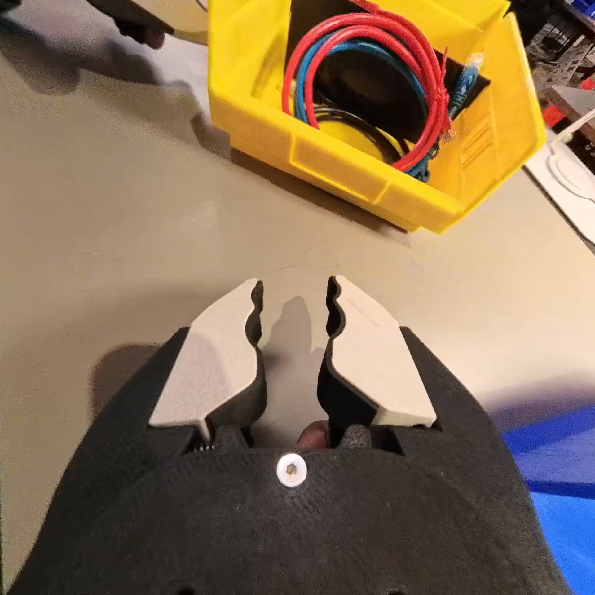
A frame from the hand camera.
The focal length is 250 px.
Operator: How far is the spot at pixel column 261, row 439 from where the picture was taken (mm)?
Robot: Maybe 140 millimetres.
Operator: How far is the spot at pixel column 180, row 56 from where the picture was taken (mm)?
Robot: Maybe 252 millimetres.
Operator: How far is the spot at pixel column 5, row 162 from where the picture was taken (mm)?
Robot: Maybe 162 millimetres.
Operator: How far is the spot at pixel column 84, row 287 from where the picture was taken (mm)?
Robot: Maybe 146 millimetres.
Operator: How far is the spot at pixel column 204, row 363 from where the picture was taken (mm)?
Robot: Maybe 78 millimetres.
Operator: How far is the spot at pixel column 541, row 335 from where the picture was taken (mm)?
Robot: Maybe 235 millimetres.
